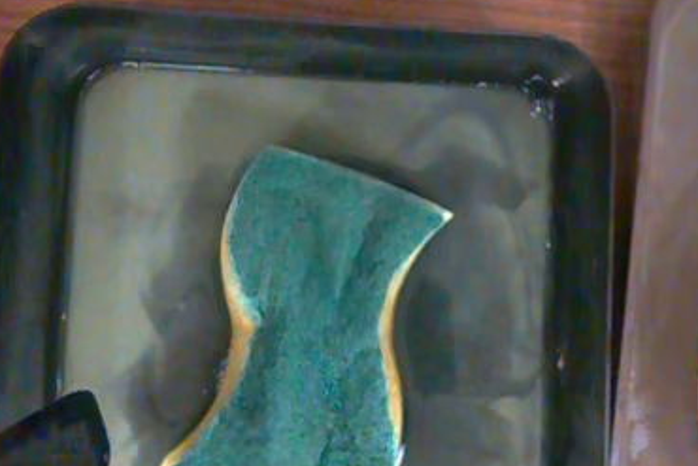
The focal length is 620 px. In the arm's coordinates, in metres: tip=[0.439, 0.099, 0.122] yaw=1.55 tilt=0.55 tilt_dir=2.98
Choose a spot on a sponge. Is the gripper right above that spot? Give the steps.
Sponge: pixel (312, 346)
Where the gripper would land: (378, 340)
Offset right in the image ≈ -0.021 m
Offset up in the image ≈ -0.002 m
Image right, in the arm's axes = (cos(yaw), sin(yaw)) = (cos(1.55), sin(1.55)) = (0.021, 1.000)
Image up, in the arm's axes = (-sin(yaw), cos(yaw)) = (-1.000, 0.021)
Move = offset right × image right + offset up × image up = -0.021 × (0.021, 1.000) + (-0.002) × (-1.000, 0.021) = (0.002, -0.021) m
New position = tip + move = (0.439, 0.099) + (0.002, -0.021) = (0.441, 0.078) m
Length of the move = √(0.002² + (-0.021)²) = 0.021 m
Lined up (within 0.02 m)? 0.021 ≥ 0.02, so no
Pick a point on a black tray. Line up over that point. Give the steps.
Black tray: pixel (29, 246)
Where the gripper would land: (378, 340)
Offset right in the image ≈ -0.113 m
Offset up in the image ≈ 0.029 m
Image right, in the arm's axes = (cos(yaw), sin(yaw)) = (cos(1.55), sin(1.55)) = (0.021, 1.000)
Image up, in the arm's axes = (-sin(yaw), cos(yaw)) = (-1.000, 0.021)
Move = offset right × image right + offset up × image up = -0.113 × (0.021, 1.000) + 0.029 × (-1.000, 0.021) = (-0.031, -0.112) m
New position = tip + move = (0.439, 0.099) + (-0.031, -0.112) = (0.408, -0.013) m
Length of the move = √((-0.031)² + (-0.112)²) = 0.116 m
Lined up to begin with (within 0.02 m)? 0.116 ≥ 0.02, so no
